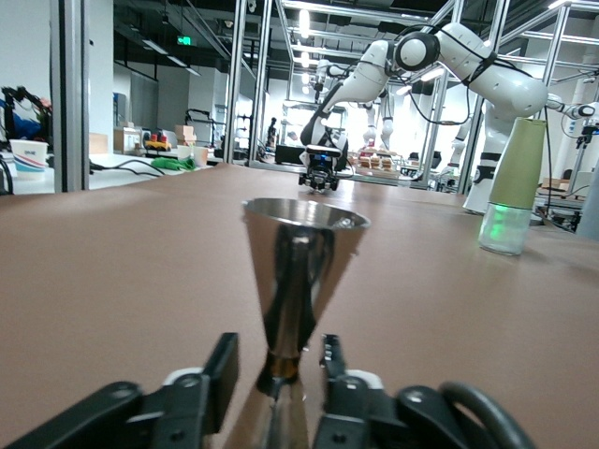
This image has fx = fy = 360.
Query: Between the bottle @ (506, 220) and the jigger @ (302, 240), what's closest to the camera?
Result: the jigger
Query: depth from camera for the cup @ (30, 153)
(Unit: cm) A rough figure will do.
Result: ~85 centimeters
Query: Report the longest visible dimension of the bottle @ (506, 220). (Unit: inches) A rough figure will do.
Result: ~9 inches
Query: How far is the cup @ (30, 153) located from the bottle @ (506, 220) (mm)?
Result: ~1033 millimeters
